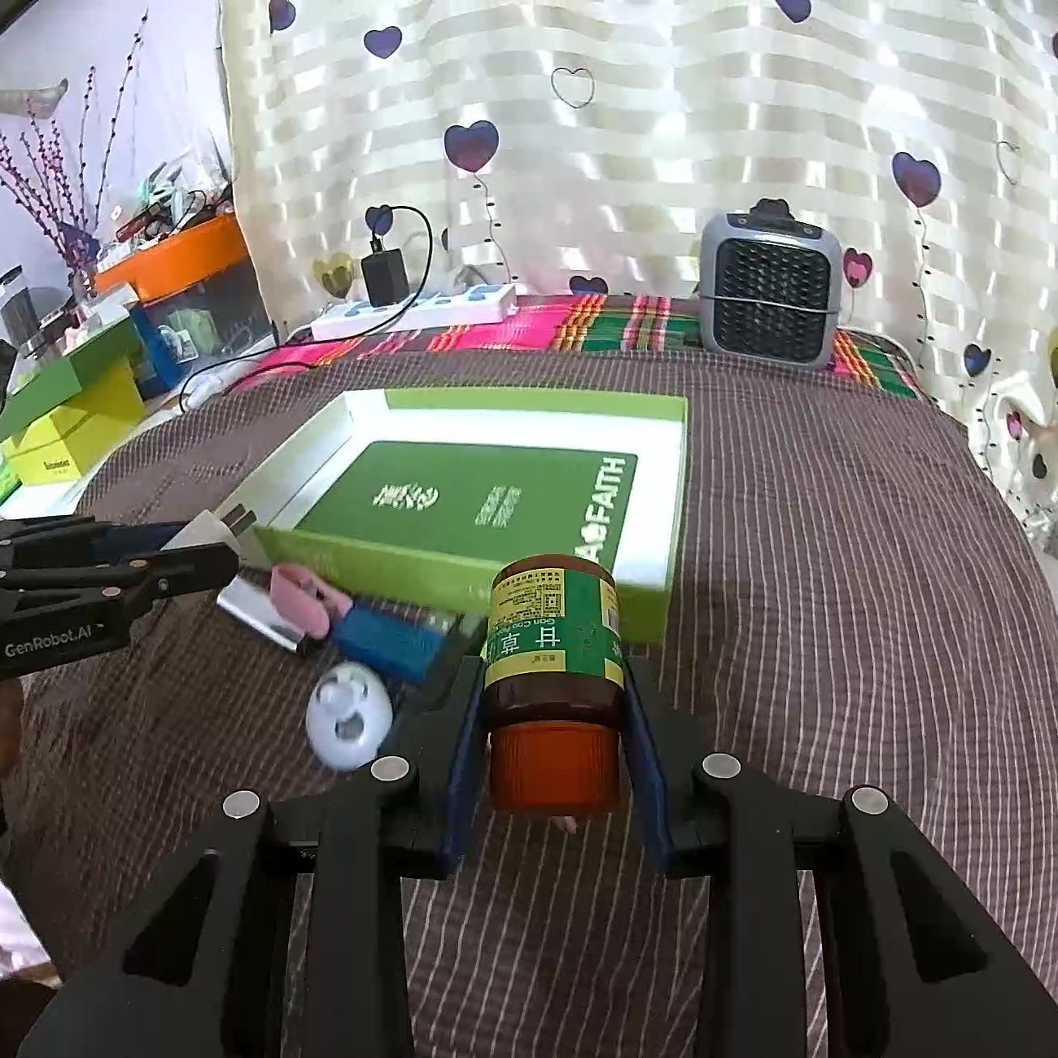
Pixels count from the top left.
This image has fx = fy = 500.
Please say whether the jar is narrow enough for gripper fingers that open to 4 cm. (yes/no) Yes.
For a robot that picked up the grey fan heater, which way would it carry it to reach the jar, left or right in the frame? Left.
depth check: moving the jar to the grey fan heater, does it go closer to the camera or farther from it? Farther.
